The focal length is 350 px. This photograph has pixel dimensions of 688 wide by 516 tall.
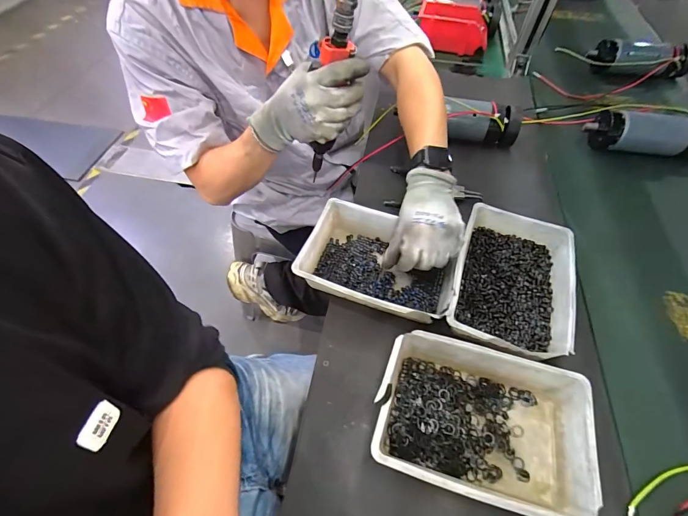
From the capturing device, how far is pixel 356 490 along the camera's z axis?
359 mm

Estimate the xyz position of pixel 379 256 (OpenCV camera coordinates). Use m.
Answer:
(0.053, -0.002, 0.527)

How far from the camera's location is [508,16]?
1.112 metres

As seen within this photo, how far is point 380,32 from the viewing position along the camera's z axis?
21.16 inches

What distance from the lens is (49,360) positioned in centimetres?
19.6

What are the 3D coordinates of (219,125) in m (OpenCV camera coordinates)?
(-0.202, -0.215, 0.570)

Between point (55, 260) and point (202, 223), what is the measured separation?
151.3 centimetres

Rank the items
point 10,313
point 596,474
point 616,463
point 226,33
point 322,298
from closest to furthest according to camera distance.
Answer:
point 10,313
point 596,474
point 616,463
point 226,33
point 322,298

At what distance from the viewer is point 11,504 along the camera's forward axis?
17.7cm

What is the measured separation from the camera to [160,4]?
47.7cm

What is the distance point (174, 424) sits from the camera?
308mm

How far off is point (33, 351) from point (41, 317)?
0.018m

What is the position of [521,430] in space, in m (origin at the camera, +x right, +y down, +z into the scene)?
(0.197, 0.192, 0.390)

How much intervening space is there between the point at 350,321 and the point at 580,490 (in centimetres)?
28.6

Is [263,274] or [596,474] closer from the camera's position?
[596,474]

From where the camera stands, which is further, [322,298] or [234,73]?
[322,298]

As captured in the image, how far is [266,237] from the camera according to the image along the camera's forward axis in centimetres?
91.2

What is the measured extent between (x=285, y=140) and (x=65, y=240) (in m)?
0.321

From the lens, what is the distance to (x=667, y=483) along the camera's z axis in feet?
1.201

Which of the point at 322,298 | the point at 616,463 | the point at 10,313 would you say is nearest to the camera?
the point at 10,313

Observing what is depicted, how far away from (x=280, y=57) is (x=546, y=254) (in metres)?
0.510

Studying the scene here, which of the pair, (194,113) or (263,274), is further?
(263,274)

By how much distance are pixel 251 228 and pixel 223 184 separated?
390mm
